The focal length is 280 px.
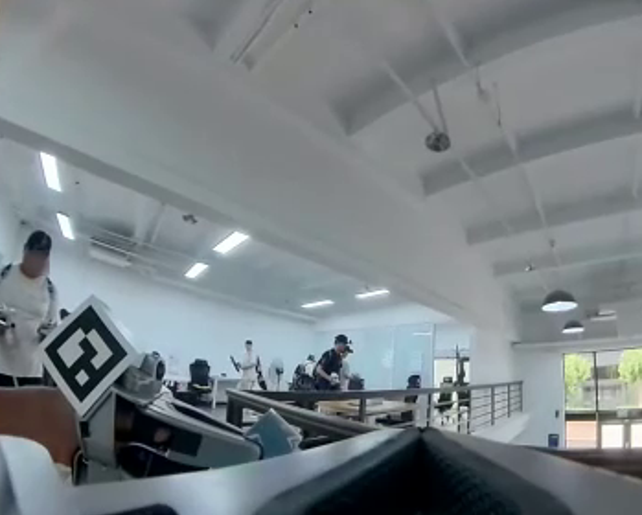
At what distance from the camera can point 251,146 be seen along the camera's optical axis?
7.283 feet

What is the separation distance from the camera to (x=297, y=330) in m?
5.86

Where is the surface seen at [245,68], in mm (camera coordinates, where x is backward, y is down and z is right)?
(-2196, -1520, -694)

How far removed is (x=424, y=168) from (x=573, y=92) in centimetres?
192.4

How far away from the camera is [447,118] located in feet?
8.48

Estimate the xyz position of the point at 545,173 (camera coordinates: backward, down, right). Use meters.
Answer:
(-2.709, -1.181, 2.702)

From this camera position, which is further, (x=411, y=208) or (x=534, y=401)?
(x=534, y=401)

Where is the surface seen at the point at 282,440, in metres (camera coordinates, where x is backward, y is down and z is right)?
(-0.212, 0.149, -0.041)

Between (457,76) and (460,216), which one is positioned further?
(460,216)

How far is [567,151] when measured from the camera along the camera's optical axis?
2.14m

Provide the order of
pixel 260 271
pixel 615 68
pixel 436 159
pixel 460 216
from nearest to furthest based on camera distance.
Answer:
pixel 615 68, pixel 436 159, pixel 460 216, pixel 260 271

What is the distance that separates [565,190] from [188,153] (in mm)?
4210

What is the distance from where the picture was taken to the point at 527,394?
176.63 inches

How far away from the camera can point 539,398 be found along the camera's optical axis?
426.0cm

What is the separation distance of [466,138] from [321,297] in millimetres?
4028

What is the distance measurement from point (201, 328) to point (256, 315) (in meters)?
1.17

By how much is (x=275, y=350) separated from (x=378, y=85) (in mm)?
4930

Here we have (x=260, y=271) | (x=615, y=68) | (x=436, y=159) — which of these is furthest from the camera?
(x=260, y=271)

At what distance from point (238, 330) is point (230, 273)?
1.18 metres

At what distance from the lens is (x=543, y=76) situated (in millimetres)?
1778

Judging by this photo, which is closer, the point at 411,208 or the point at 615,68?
the point at 615,68

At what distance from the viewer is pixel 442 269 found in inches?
145.90

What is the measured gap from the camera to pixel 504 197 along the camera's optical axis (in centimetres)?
336.1
